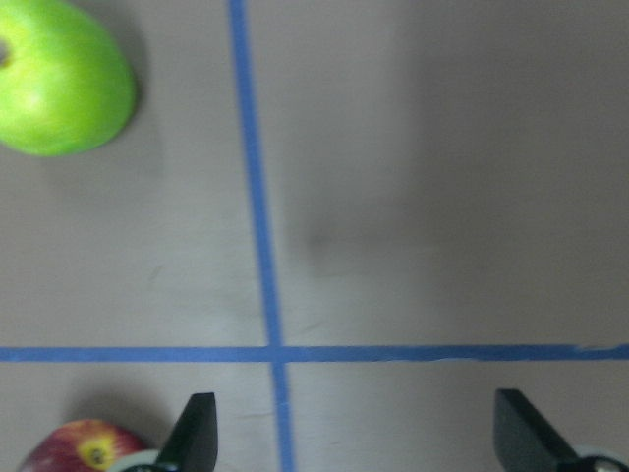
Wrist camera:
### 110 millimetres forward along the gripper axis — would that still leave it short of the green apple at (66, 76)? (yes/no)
no

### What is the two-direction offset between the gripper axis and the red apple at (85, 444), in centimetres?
14.9 centimetres to the left; 7.6 centimetres down

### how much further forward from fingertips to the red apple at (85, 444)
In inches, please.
3.8 inches

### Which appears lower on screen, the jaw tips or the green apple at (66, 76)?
the jaw tips

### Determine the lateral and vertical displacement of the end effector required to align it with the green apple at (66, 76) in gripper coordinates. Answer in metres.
0.129 metres to the left; 0.126 metres up

